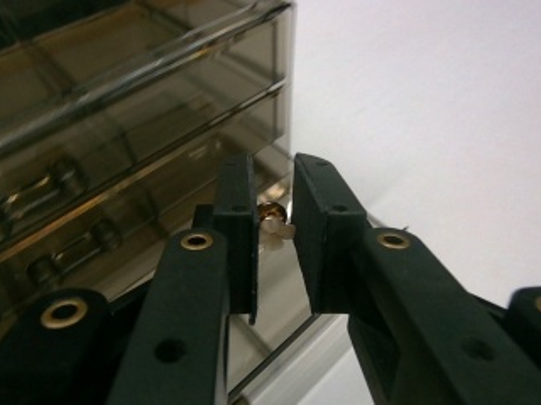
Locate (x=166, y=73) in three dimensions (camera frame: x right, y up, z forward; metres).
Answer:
(-0.036, 0.045, 0.125)

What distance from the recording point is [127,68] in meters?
0.118

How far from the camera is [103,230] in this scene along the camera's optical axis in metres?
0.143

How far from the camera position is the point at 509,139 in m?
0.251

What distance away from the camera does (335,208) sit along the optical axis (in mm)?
84

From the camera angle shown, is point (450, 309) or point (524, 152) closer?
point (450, 309)

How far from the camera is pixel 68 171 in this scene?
113mm

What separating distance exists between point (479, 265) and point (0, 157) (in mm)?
209

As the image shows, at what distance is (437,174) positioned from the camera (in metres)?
0.233

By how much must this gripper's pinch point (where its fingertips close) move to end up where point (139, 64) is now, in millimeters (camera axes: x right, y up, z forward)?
(-46, 48, 7)

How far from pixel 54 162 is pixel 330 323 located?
0.134 meters

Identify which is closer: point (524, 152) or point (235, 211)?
point (235, 211)

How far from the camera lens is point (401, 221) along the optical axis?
0.210m

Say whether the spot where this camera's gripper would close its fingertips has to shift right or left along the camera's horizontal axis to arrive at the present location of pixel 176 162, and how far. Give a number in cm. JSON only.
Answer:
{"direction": "left", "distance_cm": 4.2}

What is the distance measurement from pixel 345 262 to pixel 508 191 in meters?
0.185

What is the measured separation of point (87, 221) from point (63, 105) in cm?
4.6

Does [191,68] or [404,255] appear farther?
[191,68]

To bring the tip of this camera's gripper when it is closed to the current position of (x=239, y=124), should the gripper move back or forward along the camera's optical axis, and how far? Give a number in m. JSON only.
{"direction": "forward", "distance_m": 0.055}

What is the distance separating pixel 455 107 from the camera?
274 millimetres

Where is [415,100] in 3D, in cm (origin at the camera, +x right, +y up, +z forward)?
(10.7, 7.6, 28.0)

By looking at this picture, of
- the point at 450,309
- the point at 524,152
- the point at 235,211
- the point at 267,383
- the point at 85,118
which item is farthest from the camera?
the point at 524,152

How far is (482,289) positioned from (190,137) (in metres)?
0.156

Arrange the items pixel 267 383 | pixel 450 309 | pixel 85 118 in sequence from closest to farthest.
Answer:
pixel 450 309 → pixel 85 118 → pixel 267 383

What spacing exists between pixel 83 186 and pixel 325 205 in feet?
0.280

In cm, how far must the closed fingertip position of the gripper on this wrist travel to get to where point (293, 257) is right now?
8.8

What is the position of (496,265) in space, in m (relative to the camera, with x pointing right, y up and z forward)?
(0.114, -0.032, 0.192)

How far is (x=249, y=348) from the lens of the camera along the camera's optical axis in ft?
0.540
